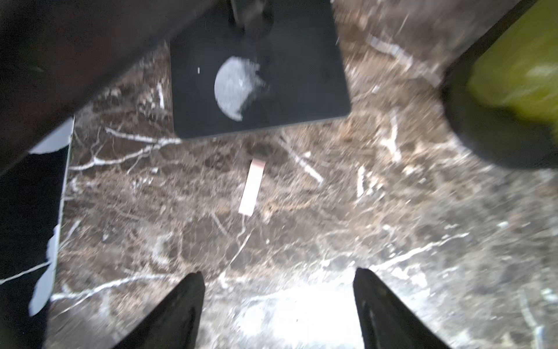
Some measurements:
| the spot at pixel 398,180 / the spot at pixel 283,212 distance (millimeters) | 168 |
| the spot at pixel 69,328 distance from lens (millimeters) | 250 |
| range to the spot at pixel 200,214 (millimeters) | 271 |
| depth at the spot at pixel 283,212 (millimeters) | 271 |
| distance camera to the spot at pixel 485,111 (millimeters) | 261 |
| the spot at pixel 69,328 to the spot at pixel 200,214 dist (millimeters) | 209 |
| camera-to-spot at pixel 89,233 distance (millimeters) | 269 |
